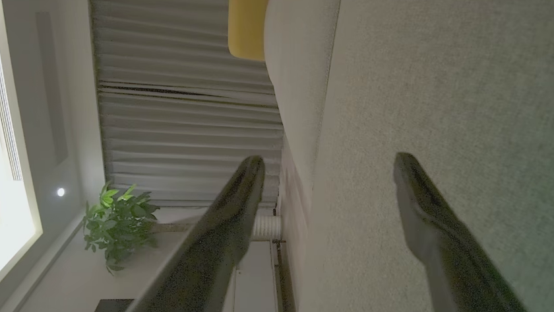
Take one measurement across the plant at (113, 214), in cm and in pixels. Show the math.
Actual span ≈ 68.3 cm
Edge pixels: (100, 194), (136, 250)
Span in the image = sqrt((136 - 100)^2 + (250 - 194)^2) = 67 px
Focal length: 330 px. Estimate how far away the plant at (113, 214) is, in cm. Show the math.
Depth = focal length * actual span / span in the image = 330 * 68.3 / 67 = 336.4 cm
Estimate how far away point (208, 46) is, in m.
3.472
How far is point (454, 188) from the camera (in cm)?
15.8
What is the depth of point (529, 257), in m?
0.123
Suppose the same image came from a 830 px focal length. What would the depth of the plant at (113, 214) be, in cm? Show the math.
Depth = focal length * actual span / span in the image = 830 * 68.3 / 67 = 846.1 cm
